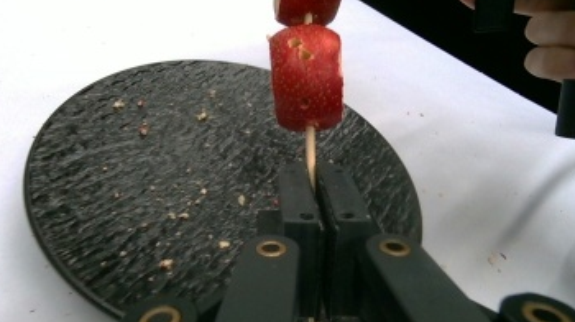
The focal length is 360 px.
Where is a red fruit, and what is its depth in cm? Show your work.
Location: (304, 45)
Endpoints: (304, 25), (309, 125)
Size in pixels = sqrt((309 - 304)**2 + (125 - 25)**2) = 100 px
Physical size ~ 2.7 cm
Depth = focal length * physical size / size in pixels = 360 * 2.7 / 100 = 9.7 cm
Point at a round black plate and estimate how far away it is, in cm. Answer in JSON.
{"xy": [163, 150], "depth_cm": 20.5}
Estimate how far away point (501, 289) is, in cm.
20.4
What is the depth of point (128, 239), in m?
0.156
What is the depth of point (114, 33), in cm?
30.7
